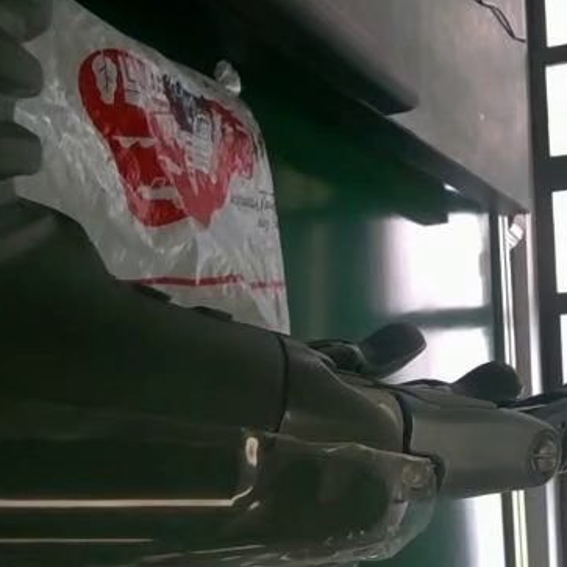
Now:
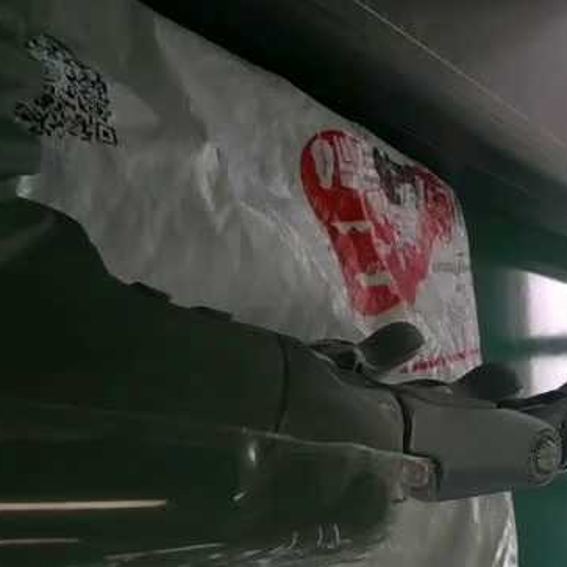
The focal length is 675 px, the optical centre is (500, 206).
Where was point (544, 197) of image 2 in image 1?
[355, 94]
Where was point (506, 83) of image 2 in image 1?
out of view
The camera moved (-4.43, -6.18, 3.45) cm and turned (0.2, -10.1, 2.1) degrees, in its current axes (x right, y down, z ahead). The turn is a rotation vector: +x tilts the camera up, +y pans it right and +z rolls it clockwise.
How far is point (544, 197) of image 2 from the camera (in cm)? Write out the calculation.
Same point in image 1: (355, 94)
Lens distortion: small
With the camera's turn undone = (355, 94) rotated by (-0.2, 10.1, -2.1) degrees = (472, 102)
Shift in y = 102 − 197 = -95 px
Pixels from centre = 102 − 206 = -104 px
Depth = (focal length × move down − pixels from centre × move ahead) ÷ shift = (675 × (-6.18) − (-104) × 3.45) ÷ (-95) = (-4171.5 − (-358.8)) ÷ (-95) = -3812.7 ÷ (-95) = 40.1 cm
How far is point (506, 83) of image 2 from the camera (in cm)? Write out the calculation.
Same point in image 1: out of view, so can't triangulate
Estimated depth ≈ 33.0 cm
